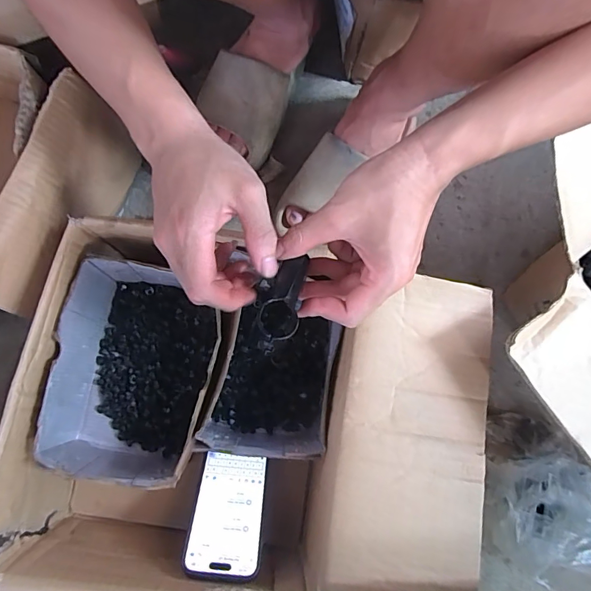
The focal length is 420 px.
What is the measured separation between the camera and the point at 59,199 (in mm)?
447

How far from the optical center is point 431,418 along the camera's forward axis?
0.383 metres

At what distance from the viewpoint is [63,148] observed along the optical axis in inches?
17.31

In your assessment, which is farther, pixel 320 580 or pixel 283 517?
pixel 283 517

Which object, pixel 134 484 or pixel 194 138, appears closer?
pixel 194 138

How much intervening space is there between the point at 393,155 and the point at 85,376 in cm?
40.3

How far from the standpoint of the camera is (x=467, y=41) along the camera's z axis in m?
0.316

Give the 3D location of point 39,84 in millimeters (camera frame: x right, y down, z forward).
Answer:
(-277, -227, 443)

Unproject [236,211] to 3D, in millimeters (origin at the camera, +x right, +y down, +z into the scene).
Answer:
(-43, -61, 301)

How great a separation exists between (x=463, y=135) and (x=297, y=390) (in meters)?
0.317

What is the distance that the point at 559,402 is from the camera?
348mm

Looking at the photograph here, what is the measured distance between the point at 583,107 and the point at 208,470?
1.452ft

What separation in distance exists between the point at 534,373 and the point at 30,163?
512 millimetres

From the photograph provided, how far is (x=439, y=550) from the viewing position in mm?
357

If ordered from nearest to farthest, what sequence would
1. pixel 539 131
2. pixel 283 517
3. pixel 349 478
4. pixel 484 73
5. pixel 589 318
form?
pixel 539 131 < pixel 484 73 < pixel 349 478 < pixel 589 318 < pixel 283 517

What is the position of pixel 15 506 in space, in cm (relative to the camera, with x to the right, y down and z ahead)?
(-26.8, 20.2, 38.2)

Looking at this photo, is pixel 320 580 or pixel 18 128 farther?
pixel 18 128

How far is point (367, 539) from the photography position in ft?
1.150

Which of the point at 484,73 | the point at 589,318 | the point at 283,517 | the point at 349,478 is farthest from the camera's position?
the point at 283,517

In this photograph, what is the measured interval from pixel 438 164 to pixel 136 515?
0.474 metres

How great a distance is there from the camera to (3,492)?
0.365 m

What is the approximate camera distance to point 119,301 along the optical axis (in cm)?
49.3

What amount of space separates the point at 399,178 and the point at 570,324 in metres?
0.236
